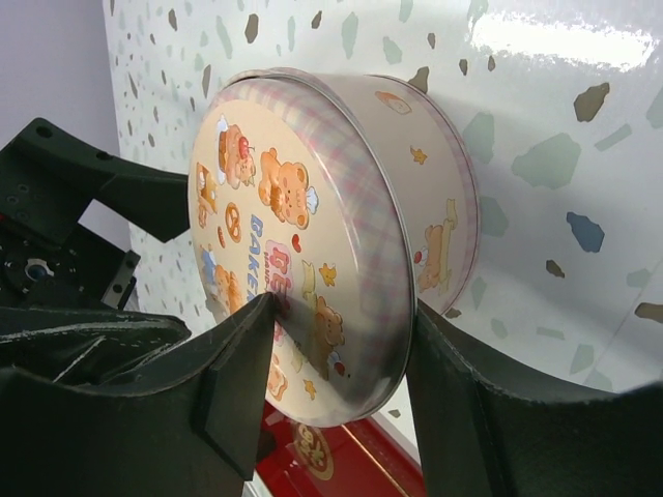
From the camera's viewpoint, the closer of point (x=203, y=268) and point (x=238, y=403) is point (x=238, y=403).
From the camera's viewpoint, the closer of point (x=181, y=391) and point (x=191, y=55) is point (x=181, y=391).
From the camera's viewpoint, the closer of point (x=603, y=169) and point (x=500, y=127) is point (x=603, y=169).
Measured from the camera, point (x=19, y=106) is 51 centimetres away.
